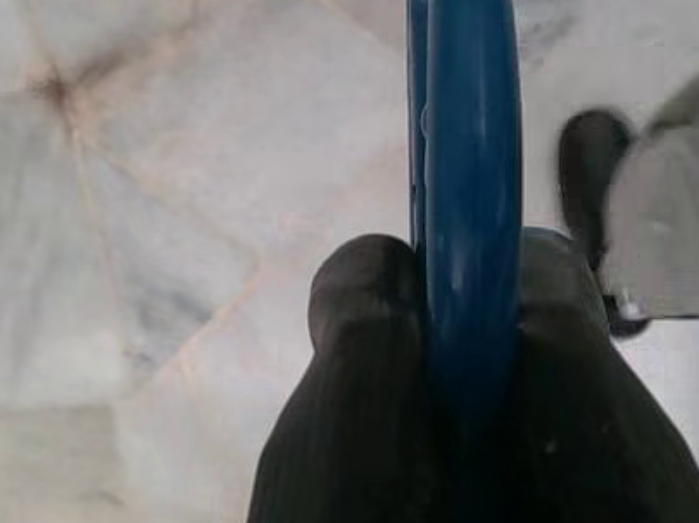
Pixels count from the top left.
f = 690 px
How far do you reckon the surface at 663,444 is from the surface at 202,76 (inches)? 23.6 in
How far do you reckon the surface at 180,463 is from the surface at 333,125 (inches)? 14.2 in
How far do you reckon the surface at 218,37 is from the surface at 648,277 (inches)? 17.7 in
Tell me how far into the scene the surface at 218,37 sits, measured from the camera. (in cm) 60.1 cm
